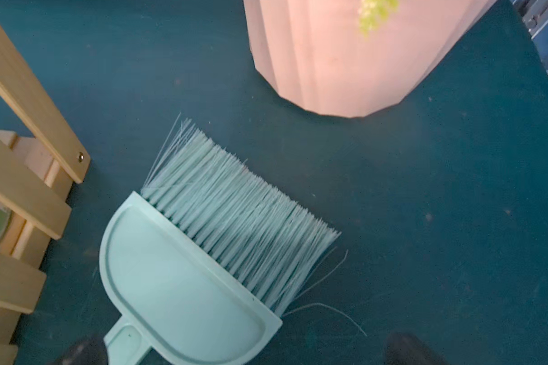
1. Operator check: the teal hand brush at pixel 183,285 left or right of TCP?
left
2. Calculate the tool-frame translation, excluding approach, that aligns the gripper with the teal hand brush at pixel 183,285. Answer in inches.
left: 1.4 in, then down: 1.7 in
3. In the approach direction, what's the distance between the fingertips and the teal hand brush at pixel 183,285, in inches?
approximately 2.9 in
